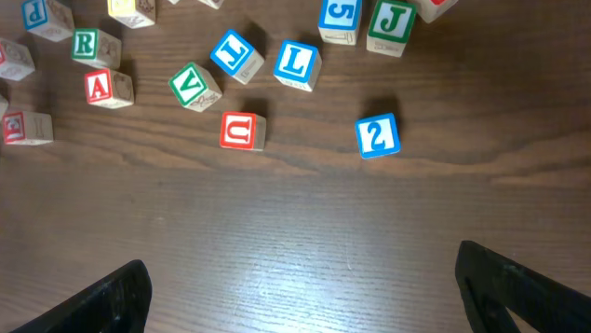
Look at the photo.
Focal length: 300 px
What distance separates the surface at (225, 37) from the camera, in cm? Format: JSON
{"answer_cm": 25.4}
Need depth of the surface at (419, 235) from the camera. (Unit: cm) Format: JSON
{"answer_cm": 25.3}
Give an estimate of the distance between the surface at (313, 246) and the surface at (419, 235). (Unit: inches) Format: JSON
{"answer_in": 3.6}
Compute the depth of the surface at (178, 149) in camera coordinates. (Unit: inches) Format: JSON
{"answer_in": 11.8}
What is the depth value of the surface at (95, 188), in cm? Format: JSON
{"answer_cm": 32.1}
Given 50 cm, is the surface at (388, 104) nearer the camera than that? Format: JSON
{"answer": true}
